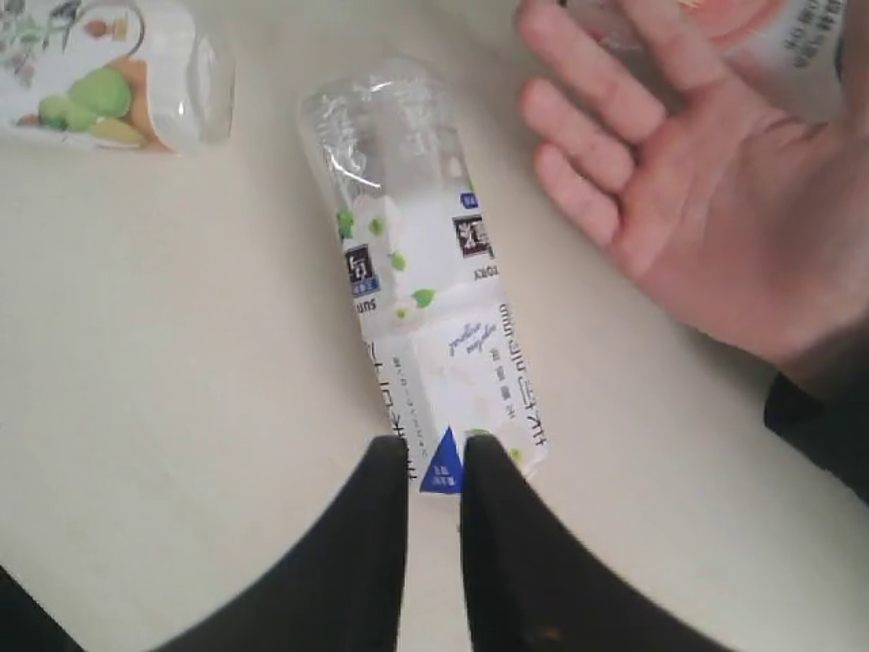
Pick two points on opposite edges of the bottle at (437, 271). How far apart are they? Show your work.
Actual size ≈ 5.8 cm
Opposite edges: (353, 297), (495, 254)
Size in pixels = √((495 − 353)² + (297 − 254)²) = 148 px
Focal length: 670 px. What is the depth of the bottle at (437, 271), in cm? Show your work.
Distance from the camera = focal length × actual size / size in pixels = 670 × 5.8 / 148 = 26.3 cm
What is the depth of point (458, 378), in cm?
24.9
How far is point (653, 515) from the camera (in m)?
0.313
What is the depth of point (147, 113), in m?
0.278
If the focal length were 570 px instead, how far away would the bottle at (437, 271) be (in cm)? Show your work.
Distance from the camera = focal length × actual size / size in pixels = 570 × 5.8 / 148 = 22.3 cm
